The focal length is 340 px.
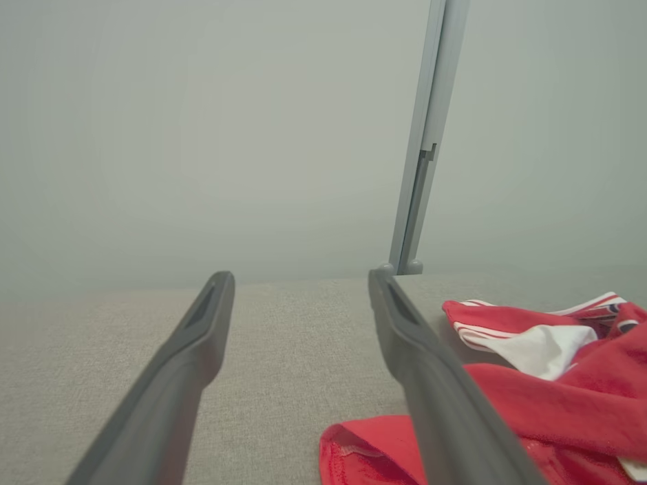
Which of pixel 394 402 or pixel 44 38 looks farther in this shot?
pixel 44 38

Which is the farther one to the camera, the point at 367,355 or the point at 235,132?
the point at 235,132

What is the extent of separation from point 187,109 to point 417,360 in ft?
1.986

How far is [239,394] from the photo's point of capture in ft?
0.815

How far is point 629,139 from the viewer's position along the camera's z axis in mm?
801

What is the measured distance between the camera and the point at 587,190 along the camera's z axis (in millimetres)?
835

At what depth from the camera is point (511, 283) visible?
462 mm

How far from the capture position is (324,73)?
59.9 centimetres

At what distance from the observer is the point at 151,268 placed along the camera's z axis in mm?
652

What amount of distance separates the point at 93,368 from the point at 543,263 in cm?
98.8

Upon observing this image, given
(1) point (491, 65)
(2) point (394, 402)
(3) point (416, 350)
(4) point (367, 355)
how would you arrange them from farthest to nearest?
1. (1) point (491, 65)
2. (4) point (367, 355)
3. (2) point (394, 402)
4. (3) point (416, 350)

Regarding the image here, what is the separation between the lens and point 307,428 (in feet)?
0.743

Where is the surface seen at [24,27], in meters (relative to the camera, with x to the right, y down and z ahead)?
(-0.436, -0.316, 0.463)

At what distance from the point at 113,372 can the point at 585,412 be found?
1.070 feet

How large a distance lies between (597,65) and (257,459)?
935 millimetres

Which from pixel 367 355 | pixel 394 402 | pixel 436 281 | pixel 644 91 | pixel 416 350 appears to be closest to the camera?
pixel 416 350

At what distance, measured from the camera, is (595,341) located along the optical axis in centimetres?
23.8

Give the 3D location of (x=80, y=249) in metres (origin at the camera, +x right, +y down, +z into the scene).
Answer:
(-0.453, 0.013, 0.603)

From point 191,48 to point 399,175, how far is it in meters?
0.441

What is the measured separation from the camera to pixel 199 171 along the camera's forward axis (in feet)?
1.996

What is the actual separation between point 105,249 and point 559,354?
692 millimetres

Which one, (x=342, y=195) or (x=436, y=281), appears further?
(x=342, y=195)

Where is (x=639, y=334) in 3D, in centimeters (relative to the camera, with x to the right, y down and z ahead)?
(20.0, 5.8, 21.2)
